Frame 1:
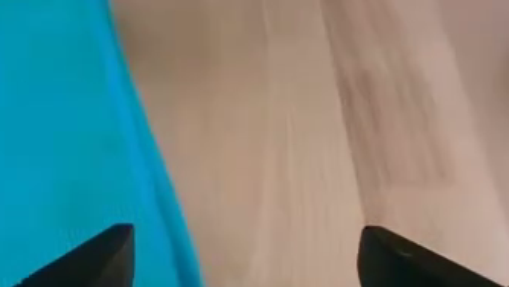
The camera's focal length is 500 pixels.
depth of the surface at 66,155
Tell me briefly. The surface at 66,155 is at a depth of 0.160 metres.
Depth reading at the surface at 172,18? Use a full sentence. From the lens, the surface at 172,18 is about 0.194 metres away.
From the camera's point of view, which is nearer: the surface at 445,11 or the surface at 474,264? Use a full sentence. In the depth comparison of the surface at 445,11 and the surface at 474,264, the closer one is the surface at 474,264.
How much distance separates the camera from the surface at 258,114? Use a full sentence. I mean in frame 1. Looking through the camera, the surface at 258,114 is about 0.180 metres away.
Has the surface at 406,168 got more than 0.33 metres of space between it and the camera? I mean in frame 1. Nope.
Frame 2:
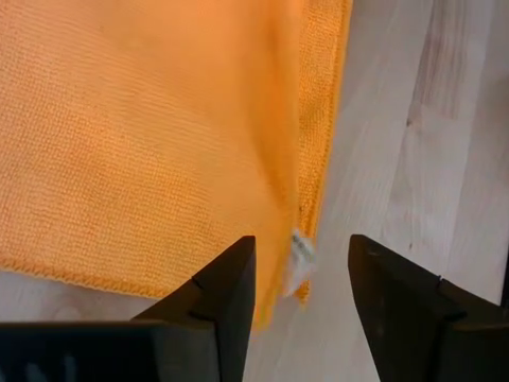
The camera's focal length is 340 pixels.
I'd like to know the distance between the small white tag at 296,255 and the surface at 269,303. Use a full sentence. Measured in 3D, the distance from the small white tag at 296,255 to the surface at 269,303 is 0.026 metres.
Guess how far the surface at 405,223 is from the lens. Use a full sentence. The range from the camera to the surface at 405,223 is 0.187 metres.
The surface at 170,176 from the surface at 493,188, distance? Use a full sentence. As the crow flies, the surface at 170,176 to the surface at 493,188 is 0.197 metres.
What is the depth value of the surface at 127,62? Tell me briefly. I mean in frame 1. The depth of the surface at 127,62 is 0.183 metres.
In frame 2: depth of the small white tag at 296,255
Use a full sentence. The distance between the camera and the small white tag at 296,255 comes out to 0.163 metres.
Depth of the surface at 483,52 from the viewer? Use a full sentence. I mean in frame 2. The camera sees the surface at 483,52 at a depth of 0.220 metres.
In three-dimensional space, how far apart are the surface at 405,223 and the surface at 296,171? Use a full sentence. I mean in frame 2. The distance from the surface at 405,223 to the surface at 296,171 is 0.072 metres.
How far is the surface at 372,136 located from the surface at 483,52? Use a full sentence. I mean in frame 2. Measured in 3D, the distance from the surface at 372,136 to the surface at 483,52 is 0.112 metres.
